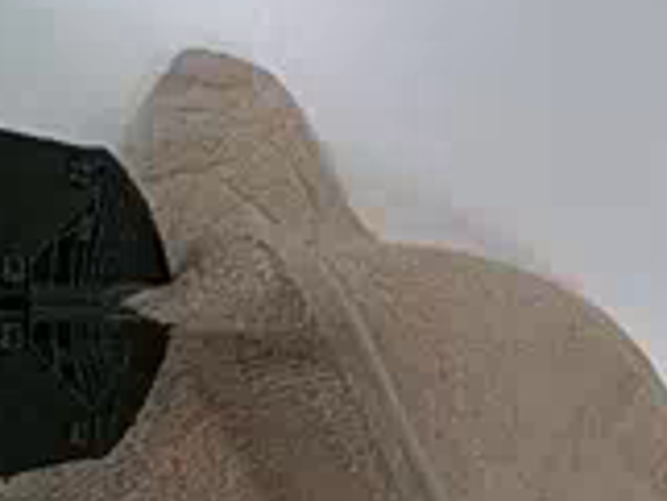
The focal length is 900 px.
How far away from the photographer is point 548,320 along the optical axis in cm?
32.2

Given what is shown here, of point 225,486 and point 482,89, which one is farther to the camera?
point 482,89

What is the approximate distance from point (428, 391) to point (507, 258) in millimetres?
73

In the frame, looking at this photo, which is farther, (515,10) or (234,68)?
(515,10)

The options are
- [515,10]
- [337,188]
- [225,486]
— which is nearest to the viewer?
[225,486]

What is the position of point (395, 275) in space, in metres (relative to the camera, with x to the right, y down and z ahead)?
(0.021, 0.008, 0.293)

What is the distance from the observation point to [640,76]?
1.280ft

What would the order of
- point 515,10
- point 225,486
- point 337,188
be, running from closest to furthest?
point 225,486 → point 337,188 → point 515,10

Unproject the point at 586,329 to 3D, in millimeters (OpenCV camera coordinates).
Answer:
(96, 30, 330)

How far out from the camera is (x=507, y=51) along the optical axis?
0.361m

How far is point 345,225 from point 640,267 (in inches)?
5.40

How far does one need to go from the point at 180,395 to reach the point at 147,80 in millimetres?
100

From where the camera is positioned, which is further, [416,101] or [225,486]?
[416,101]

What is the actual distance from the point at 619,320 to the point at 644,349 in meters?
0.017

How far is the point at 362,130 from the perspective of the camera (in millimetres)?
324

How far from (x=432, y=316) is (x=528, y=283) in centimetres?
4.8

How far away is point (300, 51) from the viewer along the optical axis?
321mm

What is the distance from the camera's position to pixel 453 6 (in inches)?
13.99

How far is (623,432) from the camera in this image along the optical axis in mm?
329

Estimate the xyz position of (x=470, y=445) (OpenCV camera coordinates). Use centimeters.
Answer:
(4.6, 6.4, 29.1)

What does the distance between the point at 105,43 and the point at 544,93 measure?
0.562ft

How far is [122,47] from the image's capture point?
29.5 cm

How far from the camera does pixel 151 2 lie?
30.4 cm
